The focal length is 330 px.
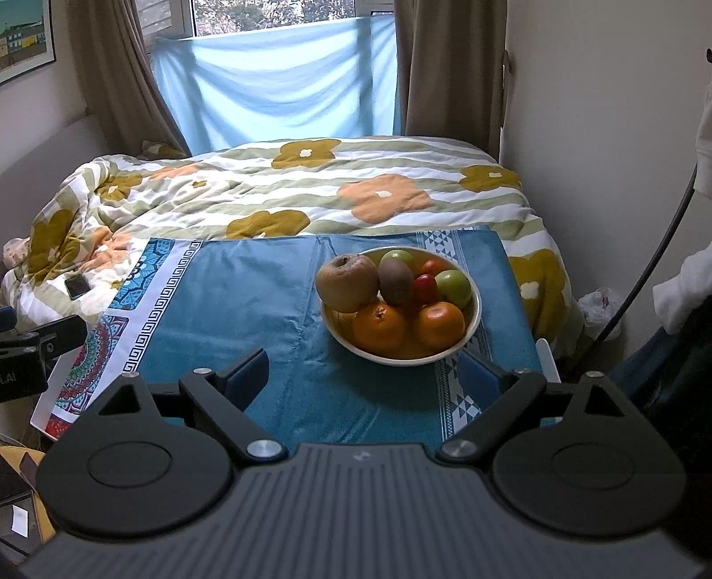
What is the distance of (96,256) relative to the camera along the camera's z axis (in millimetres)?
860

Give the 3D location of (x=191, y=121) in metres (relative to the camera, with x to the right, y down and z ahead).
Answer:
(-0.928, -0.840, 1.520)

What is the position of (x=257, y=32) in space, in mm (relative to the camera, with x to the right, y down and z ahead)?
(-497, -1175, 1243)

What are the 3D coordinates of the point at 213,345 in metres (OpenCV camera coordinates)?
(-0.189, 0.092, 0.391)

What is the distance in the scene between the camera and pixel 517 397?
0.249 ft

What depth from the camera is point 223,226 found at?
3.108ft

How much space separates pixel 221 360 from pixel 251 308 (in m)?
0.091

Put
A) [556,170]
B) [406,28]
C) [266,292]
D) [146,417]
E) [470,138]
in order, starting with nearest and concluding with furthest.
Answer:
[146,417], [266,292], [556,170], [406,28], [470,138]

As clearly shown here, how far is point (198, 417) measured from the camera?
0.073 meters

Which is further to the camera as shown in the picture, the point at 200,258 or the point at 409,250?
the point at 200,258

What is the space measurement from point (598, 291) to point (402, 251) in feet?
2.317

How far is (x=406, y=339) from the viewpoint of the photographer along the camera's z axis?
1.192 ft

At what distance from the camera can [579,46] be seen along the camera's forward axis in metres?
0.671

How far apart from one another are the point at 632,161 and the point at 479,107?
923 mm

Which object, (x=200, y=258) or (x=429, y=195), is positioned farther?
(x=429, y=195)

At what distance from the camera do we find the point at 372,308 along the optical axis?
361mm

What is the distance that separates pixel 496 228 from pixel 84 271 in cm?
128.4

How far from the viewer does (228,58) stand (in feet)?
4.321

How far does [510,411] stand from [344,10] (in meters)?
1.727

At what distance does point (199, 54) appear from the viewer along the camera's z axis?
50.22 inches

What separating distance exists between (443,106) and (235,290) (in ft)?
4.409

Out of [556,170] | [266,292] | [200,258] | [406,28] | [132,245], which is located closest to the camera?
[266,292]

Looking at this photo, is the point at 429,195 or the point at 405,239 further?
the point at 429,195
